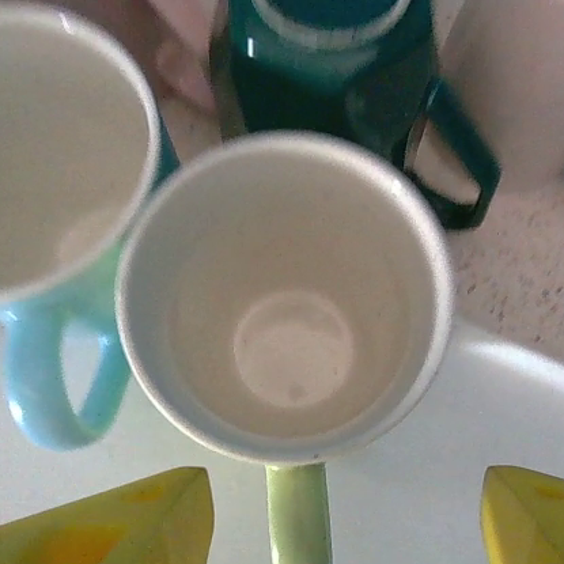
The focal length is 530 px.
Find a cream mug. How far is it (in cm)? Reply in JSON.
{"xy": [284, 280], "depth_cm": 21.5}
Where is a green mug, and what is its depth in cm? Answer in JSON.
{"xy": [326, 46], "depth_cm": 14.1}
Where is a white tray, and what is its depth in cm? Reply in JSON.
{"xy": [502, 405], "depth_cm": 22.8}
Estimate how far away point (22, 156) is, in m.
0.177
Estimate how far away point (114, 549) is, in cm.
6.4
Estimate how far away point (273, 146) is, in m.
0.138
